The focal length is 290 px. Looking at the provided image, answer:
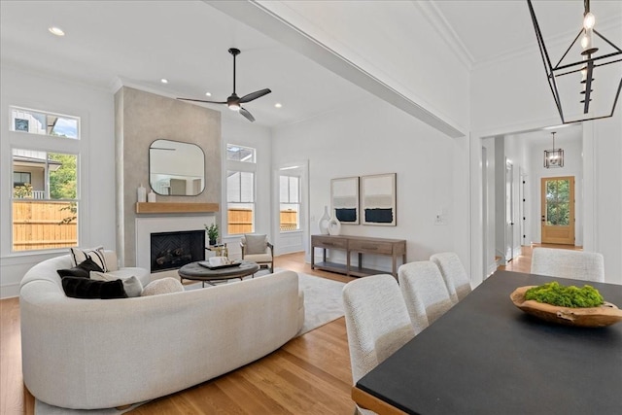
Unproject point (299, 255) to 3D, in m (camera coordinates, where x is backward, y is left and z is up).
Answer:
(-8.00, 0.31, -1.32)

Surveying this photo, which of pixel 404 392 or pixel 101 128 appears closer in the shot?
pixel 404 392

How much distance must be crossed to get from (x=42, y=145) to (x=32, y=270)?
315 centimetres

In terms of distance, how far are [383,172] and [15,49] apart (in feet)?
19.4

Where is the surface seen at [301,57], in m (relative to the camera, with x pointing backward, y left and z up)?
(-4.12, 0.13, 2.14)

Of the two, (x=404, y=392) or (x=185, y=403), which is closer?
(x=404, y=392)

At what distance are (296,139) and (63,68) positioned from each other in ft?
14.7

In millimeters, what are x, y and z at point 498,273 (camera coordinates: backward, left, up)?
(-2295, -1491, -527)

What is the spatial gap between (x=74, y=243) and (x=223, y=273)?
10.7 ft

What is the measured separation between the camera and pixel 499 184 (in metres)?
6.29

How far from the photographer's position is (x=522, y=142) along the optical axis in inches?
327

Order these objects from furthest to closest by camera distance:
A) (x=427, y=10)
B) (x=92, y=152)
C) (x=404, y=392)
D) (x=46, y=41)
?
(x=92, y=152) > (x=46, y=41) > (x=427, y=10) > (x=404, y=392)

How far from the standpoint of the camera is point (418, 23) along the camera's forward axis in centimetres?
305

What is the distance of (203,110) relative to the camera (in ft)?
19.8

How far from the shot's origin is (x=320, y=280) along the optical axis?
5207 millimetres

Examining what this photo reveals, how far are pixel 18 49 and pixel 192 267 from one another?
12.7 feet

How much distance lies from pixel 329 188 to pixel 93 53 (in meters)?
4.61

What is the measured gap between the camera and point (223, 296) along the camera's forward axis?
222 cm

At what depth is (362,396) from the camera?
2.68ft

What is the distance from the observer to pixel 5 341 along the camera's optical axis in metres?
2.89

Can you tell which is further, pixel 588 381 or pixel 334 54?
pixel 334 54

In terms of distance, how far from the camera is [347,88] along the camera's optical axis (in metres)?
5.28

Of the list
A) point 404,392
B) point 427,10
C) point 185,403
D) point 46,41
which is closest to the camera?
point 404,392
